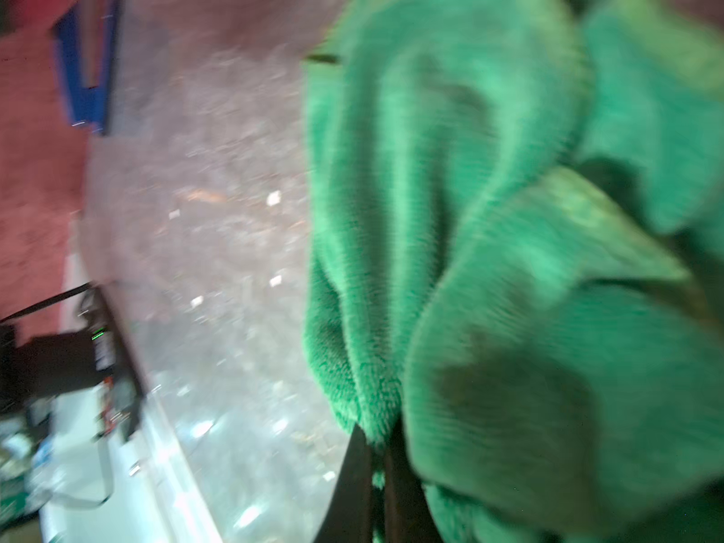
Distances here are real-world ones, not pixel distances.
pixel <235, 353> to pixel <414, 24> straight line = 7.6 inches.
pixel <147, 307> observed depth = 12.3 inches.
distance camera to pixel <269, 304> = 7.1 inches.
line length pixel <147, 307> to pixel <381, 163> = 12.4 inches.
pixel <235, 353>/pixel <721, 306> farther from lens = Pixel <235, 353>.
